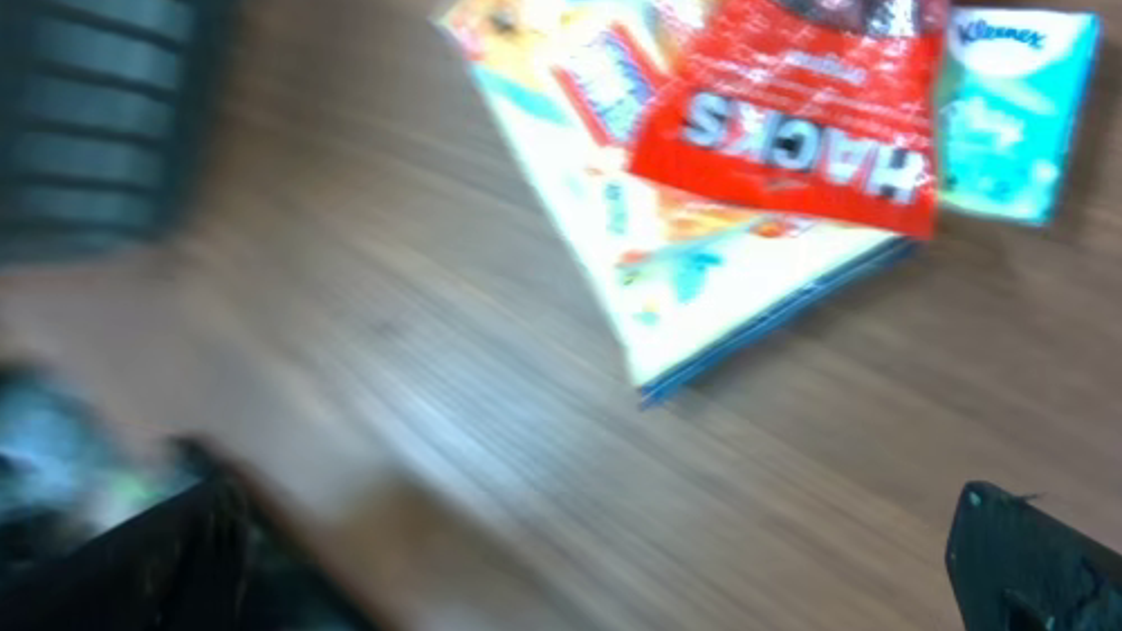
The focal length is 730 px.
Prompt: how far away is the red bag from the camera in this shot
Response: 27.3cm

Prompt: How long is the teal carton please?
Response: 7.4cm

Prompt: Between the red bag at pixel (788, 124) and the teal carton at pixel (1017, 50), how far is it?
Response: 8.3cm

